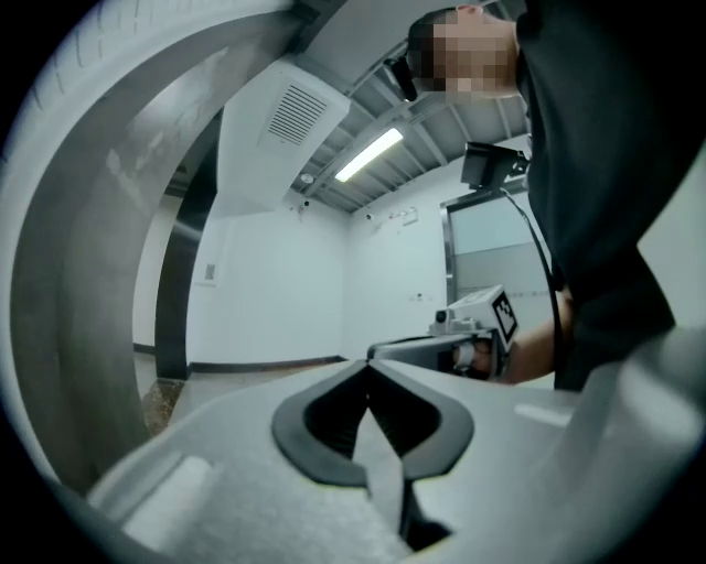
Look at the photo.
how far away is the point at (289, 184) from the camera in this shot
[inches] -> 74.3
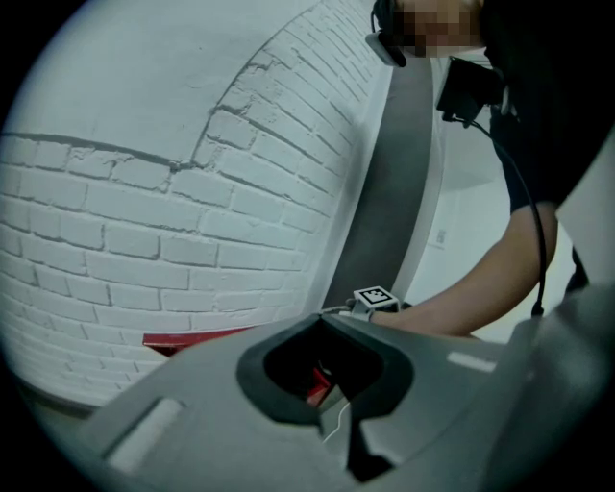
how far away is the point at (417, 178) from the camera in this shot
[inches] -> 13.1
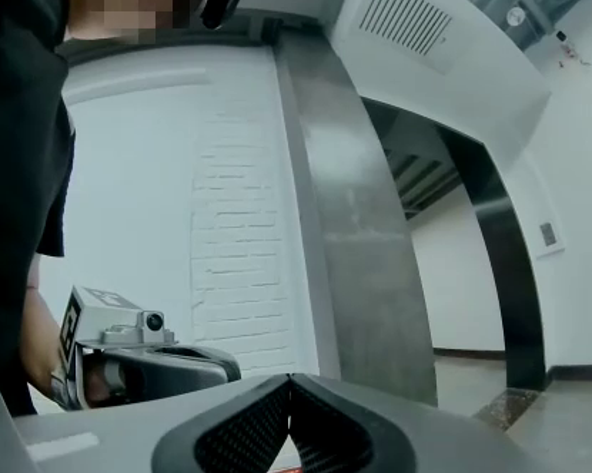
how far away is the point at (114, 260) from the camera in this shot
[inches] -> 27.1
